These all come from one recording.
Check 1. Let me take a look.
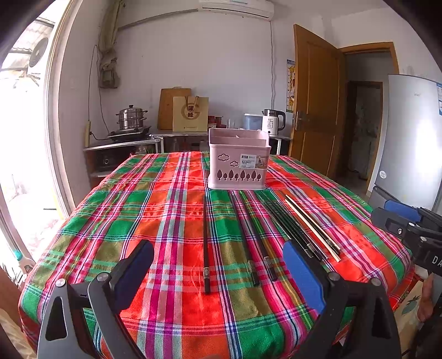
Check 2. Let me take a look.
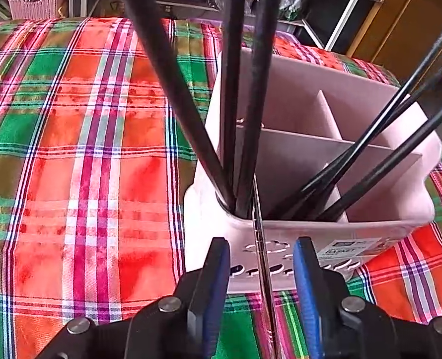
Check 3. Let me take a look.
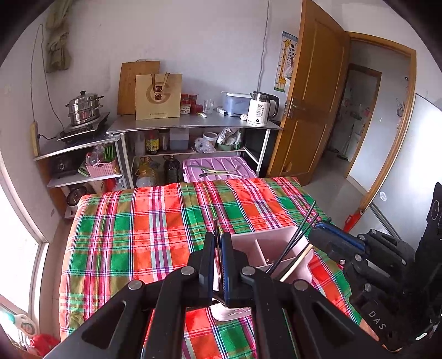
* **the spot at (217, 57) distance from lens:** 108 cm
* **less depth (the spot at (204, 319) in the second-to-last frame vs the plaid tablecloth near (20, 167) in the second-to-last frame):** the spot at (204, 319) in the second-to-last frame
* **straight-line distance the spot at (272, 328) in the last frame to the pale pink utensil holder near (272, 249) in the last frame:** 24 cm
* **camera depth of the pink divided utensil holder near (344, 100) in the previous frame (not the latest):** 20 cm
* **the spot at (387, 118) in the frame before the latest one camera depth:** 14 cm
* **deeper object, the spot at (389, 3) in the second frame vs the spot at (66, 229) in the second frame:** the spot at (389, 3) in the second frame
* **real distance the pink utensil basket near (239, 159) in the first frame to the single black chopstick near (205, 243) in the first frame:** 22 cm
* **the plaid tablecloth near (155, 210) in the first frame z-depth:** 32 cm
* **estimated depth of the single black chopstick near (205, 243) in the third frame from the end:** 25 cm
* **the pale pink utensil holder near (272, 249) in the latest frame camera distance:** 27 cm
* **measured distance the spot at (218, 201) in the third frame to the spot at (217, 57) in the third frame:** 130 cm
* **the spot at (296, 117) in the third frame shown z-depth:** 119 cm
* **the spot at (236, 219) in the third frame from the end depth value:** 30 cm
